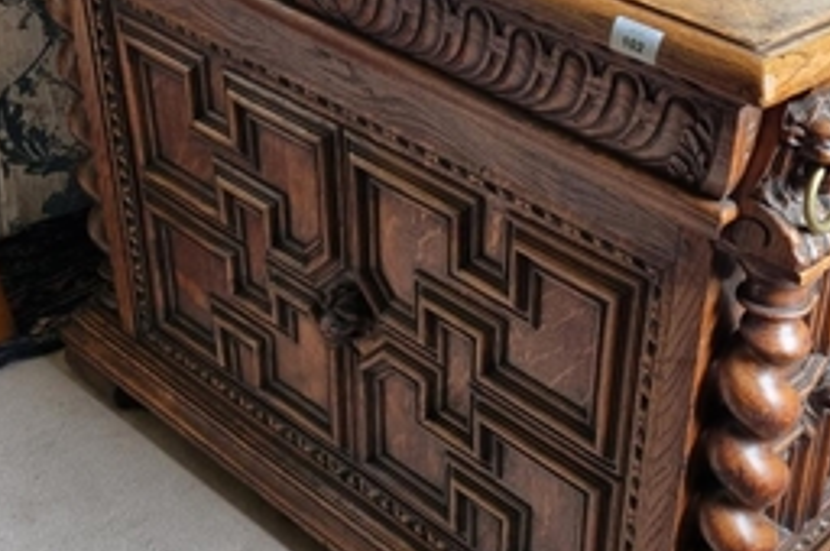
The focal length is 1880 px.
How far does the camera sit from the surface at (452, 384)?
~2.02 m
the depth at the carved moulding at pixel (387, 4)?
~1.76 m
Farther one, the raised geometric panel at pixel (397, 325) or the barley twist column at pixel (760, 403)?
the raised geometric panel
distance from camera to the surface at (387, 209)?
~1.97 m
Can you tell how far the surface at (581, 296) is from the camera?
~1.83 m
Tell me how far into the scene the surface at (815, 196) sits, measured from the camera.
~1.63 m
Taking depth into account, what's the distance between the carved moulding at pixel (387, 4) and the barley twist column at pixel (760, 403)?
~0.51 m
